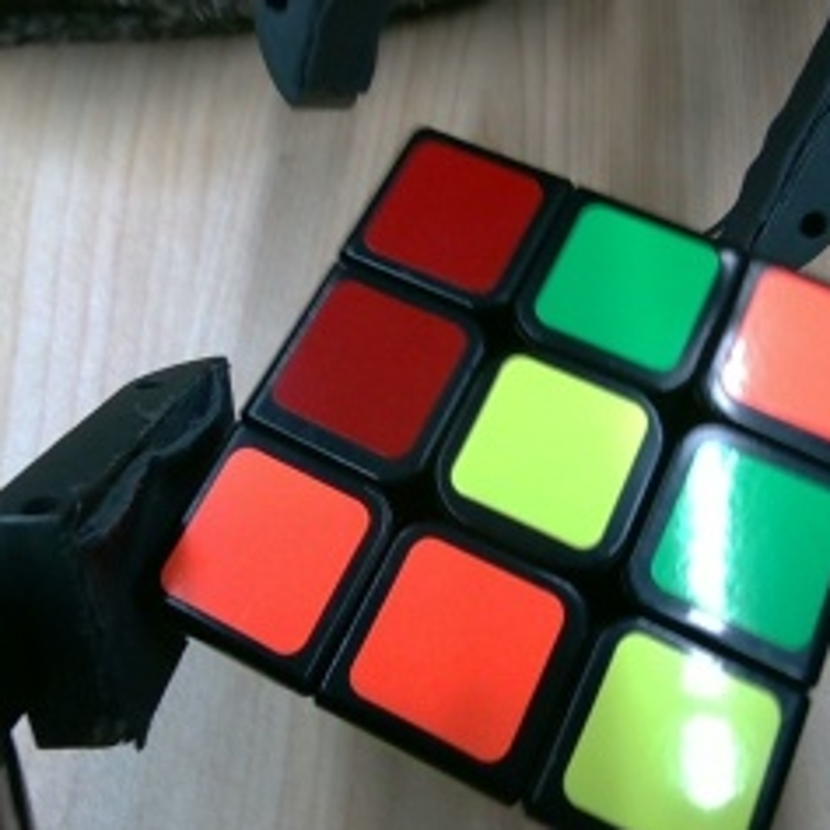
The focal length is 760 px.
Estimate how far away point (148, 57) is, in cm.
15.7
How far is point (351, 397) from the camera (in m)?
0.07
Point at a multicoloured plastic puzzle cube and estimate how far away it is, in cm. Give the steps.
Location: (523, 530)
Endpoints: (440, 763), (655, 219)
Apparent size = √((655 - 440)² + (763 - 219)²) = 585 px
Physical size ≈ 4.9 cm
Distance = focal length × physical size / apparent size = 760 × 4.9 / 585 = 6.4 cm
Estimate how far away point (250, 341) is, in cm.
13.5
